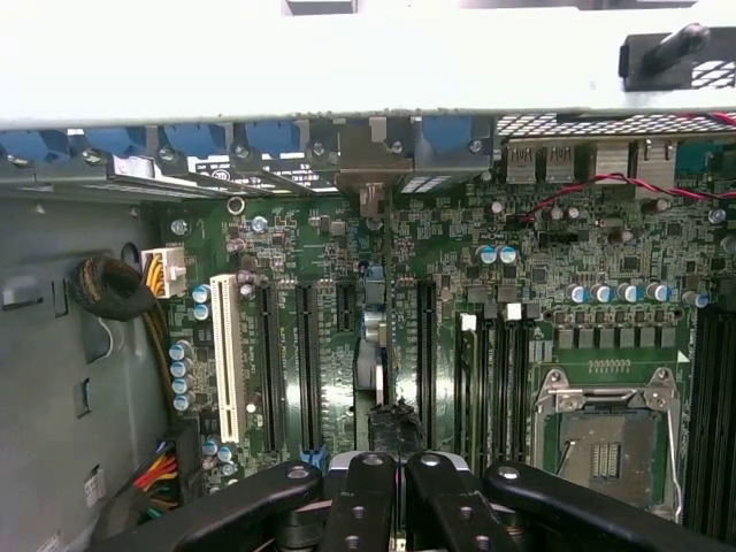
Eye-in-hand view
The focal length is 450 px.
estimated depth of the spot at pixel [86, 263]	18 centimeters
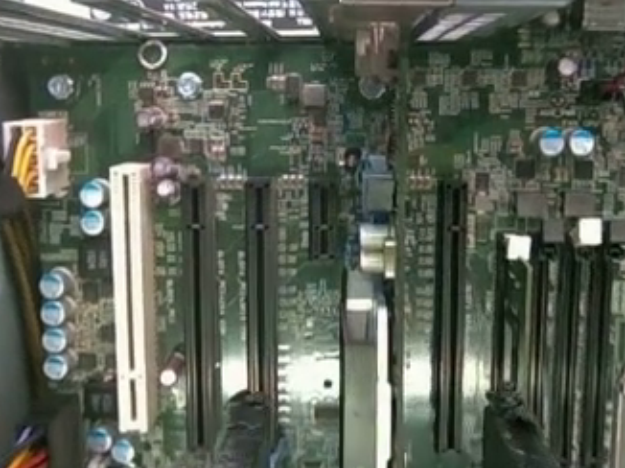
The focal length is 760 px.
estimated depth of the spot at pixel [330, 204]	24 centimeters
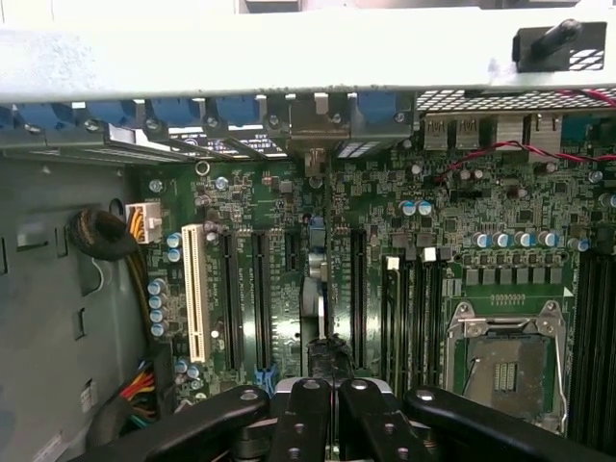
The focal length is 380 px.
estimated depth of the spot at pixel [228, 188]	24 centimeters
